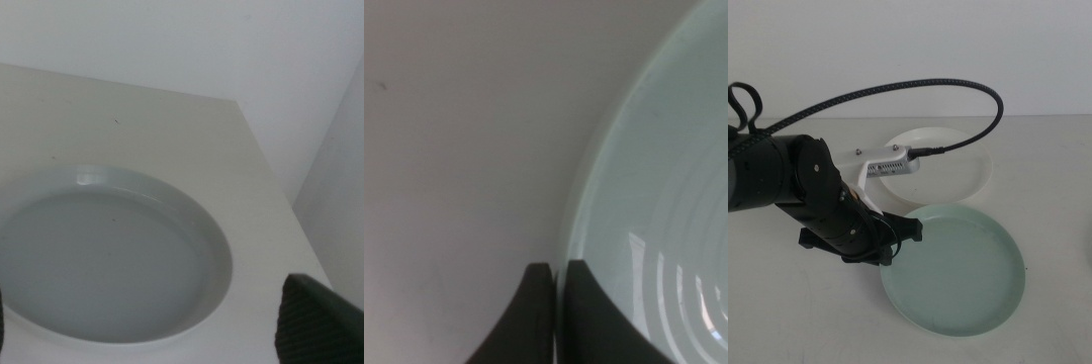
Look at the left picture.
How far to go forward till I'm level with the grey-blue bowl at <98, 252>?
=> 20.1 centimeters
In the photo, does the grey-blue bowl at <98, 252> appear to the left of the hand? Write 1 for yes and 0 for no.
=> 1
